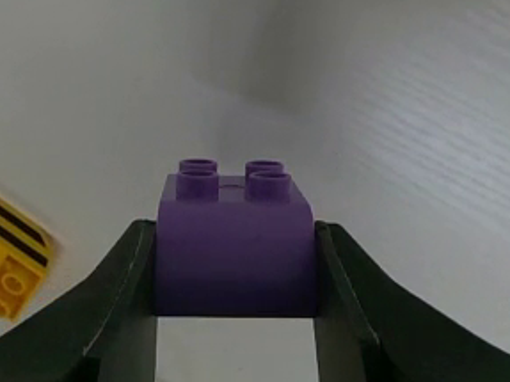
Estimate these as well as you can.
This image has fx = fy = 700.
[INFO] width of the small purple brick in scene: 3.0 cm
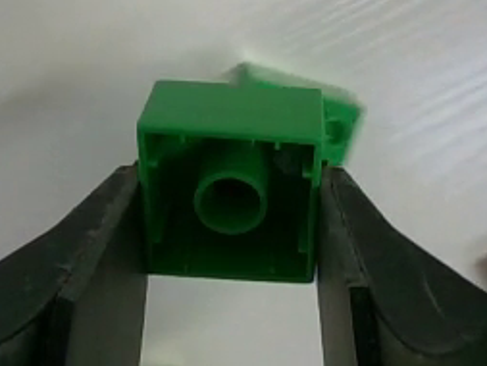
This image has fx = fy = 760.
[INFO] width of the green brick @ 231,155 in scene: 3.1 cm
